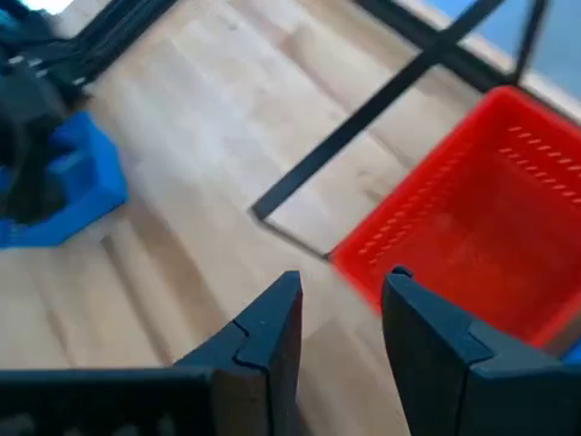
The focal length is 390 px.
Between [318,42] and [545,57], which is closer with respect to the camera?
[545,57]

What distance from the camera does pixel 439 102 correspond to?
363 millimetres

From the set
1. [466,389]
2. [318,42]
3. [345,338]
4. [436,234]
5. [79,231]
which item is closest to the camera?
[466,389]

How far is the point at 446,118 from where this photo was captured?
0.357 m

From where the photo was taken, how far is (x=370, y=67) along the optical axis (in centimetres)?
39.6

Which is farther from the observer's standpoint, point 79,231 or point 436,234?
point 79,231

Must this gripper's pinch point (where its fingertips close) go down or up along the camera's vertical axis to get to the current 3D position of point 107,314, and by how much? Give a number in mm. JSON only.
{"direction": "down", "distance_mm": 87}

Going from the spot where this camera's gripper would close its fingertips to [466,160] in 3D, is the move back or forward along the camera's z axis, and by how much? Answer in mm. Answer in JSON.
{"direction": "forward", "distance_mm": 165}

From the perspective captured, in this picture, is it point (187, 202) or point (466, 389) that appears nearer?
point (466, 389)

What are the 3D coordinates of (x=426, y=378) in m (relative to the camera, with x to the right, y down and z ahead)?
(0.026, 0.031, 0.074)

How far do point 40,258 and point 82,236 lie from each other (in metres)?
0.069

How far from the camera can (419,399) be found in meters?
0.077

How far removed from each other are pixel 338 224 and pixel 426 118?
13.0 cm

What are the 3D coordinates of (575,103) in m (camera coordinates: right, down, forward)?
(0.235, -0.094, 0.312)

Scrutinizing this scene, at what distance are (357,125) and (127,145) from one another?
385 millimetres

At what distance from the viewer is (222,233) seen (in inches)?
16.10

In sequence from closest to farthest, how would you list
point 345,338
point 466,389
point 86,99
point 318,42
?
point 466,389, point 345,338, point 318,42, point 86,99

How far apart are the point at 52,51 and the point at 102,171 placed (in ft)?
0.750

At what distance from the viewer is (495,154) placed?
0.286m

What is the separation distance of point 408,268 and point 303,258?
10.7 centimetres

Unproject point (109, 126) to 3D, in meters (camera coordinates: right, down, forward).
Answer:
(-0.236, -0.120, 0.520)

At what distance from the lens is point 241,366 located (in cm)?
5.8

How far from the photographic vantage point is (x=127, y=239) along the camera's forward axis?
0.457 metres

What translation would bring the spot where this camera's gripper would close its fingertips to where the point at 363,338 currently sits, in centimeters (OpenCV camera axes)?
(4.8, 8.5, 22.6)

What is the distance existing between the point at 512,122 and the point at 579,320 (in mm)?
156

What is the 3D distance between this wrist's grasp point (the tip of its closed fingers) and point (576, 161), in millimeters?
199

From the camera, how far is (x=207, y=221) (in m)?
0.419
